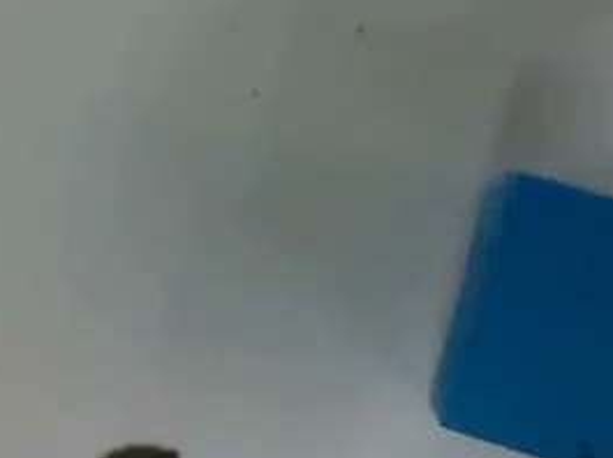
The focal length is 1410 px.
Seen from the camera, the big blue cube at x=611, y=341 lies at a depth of 25.5 cm.
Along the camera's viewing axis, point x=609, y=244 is 25.7 cm out.
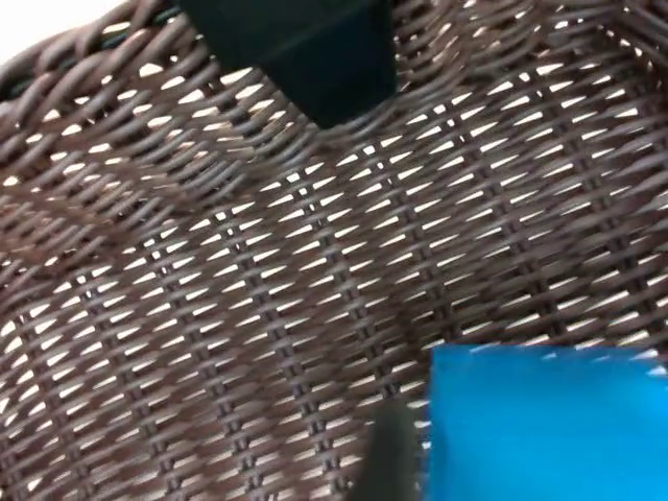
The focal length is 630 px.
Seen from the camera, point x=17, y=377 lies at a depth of 20.4 cm.
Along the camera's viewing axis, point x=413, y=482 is 8.7 cm out.
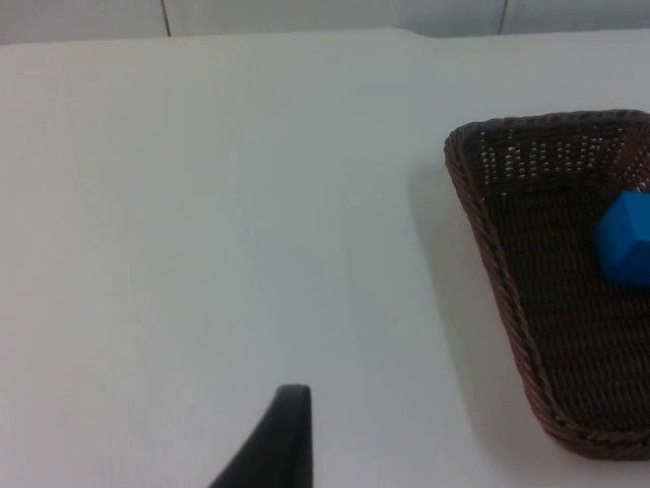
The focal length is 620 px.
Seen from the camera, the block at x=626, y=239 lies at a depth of 45.7 cm.
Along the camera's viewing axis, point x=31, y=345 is 45.3 cm out.
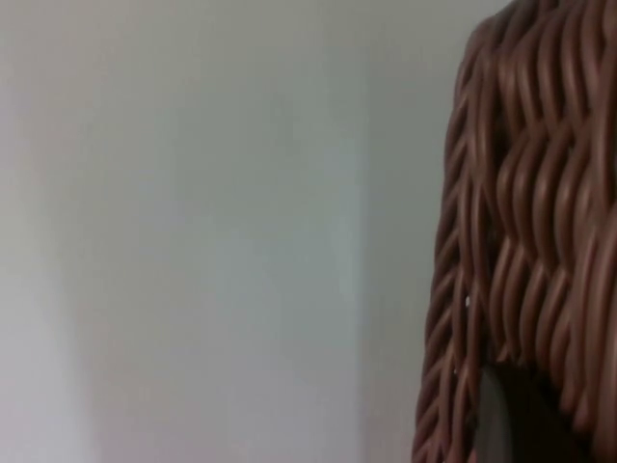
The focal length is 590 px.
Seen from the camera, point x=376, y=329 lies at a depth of 27.4 cm.
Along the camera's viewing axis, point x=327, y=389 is 26.6 cm out.
